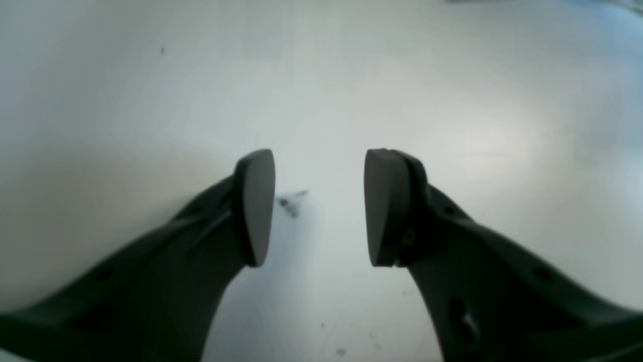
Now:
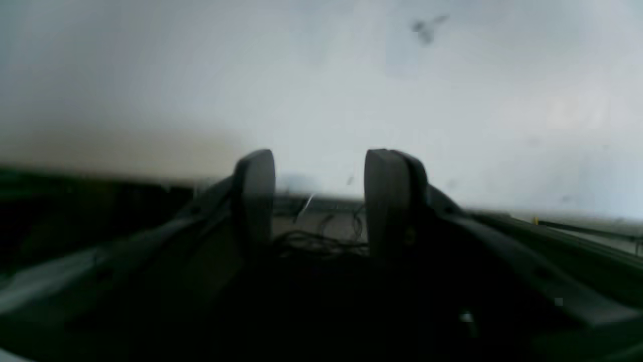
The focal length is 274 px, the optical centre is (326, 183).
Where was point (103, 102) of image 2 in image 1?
out of view
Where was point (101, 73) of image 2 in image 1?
out of view
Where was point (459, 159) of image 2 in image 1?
[342, 331]
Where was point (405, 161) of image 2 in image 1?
on the gripper
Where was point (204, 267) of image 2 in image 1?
on the gripper
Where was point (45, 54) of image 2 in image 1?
out of view
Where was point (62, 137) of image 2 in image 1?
out of view
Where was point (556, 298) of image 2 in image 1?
on the gripper
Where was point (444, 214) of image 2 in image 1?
on the gripper
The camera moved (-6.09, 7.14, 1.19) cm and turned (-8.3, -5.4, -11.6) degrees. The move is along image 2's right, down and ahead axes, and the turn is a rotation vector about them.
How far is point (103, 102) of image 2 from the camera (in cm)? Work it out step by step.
Same point in image 1: out of view, so can't triangulate
Depth by eye ≈ 16.3 cm
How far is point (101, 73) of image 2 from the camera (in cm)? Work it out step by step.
Same point in image 1: out of view, so can't triangulate
Depth by eye ≈ 16.2 cm
